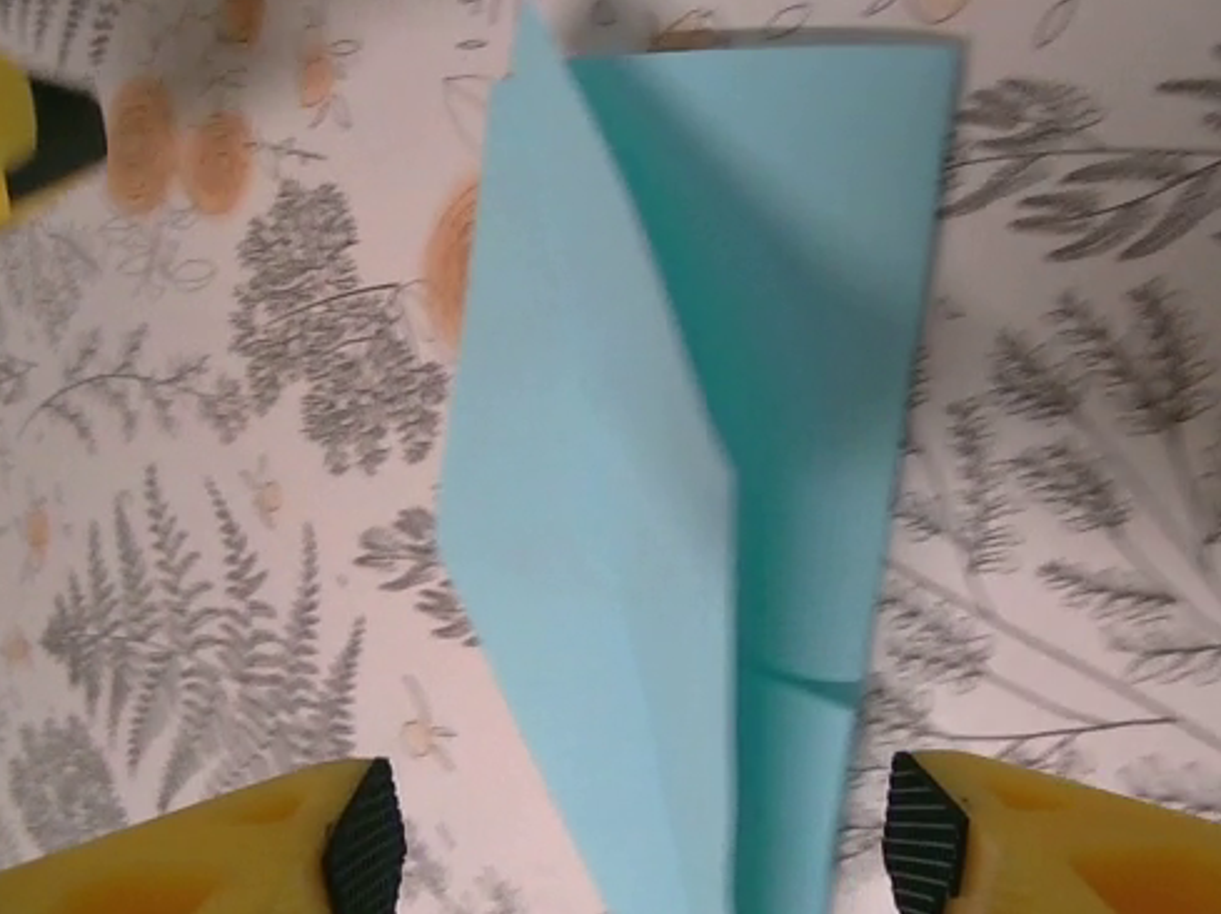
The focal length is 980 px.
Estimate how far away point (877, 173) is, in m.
0.155
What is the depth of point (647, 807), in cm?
18.1
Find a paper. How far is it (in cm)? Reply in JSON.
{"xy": [702, 260], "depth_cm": 17.2}
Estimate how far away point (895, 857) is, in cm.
9.3
